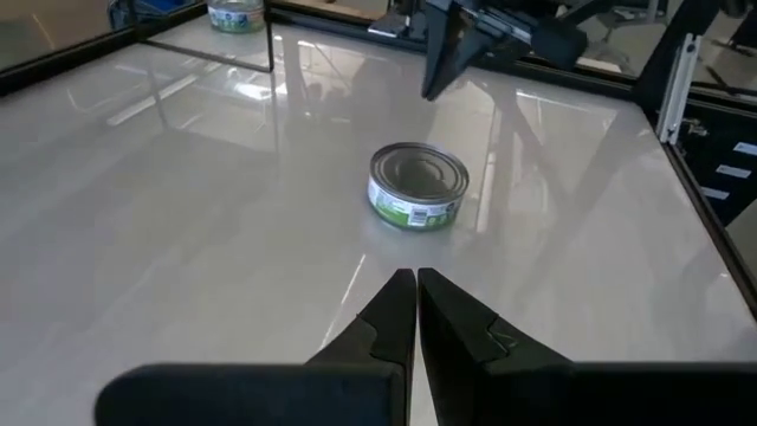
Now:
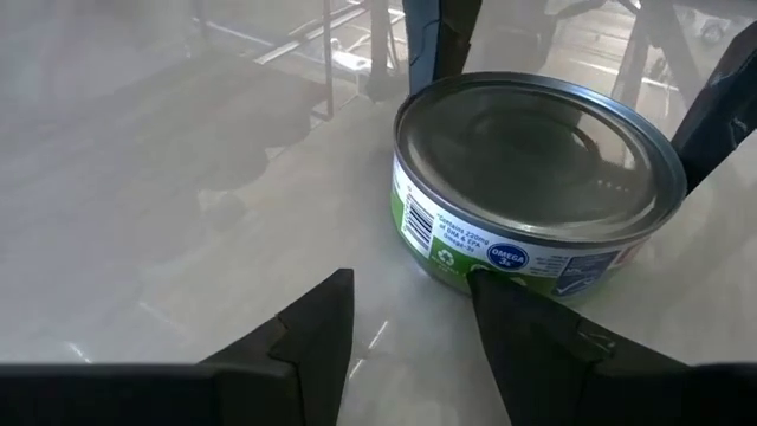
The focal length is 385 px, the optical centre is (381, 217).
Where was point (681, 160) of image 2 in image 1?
moved
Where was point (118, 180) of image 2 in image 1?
[222, 254]
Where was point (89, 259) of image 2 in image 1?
[232, 296]
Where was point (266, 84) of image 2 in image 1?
[274, 181]
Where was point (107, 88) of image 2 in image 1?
[177, 195]
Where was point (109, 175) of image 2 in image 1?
[215, 252]
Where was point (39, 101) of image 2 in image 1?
[142, 210]
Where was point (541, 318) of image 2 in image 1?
on the gripper
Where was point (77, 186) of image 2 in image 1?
[202, 260]
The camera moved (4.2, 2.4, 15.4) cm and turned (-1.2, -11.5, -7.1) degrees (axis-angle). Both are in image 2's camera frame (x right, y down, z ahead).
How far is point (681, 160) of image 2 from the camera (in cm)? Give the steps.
In image 1: it moved, so can't triangulate
Estimated depth ≈ 10.4 cm
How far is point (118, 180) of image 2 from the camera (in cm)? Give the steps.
In image 1: (222, 254)
Lens distortion: small
With the camera's turn undone = (222, 254) rotated by (1.2, 11.5, 7.1) degrees = (304, 230)
Disparity in x = 304 − 118 = 186 px
Pixels from centre = 304 − 381 = -77 px
Depth = (focal length × move right − pixels from centre × move ahead) ÷ disparity = (385 × 4.2 − (-77) × 15.4) ÷ 186 = (1617 − (-1185.8)) ÷ 186 = 2802.8 ÷ 186 = 15.1 cm
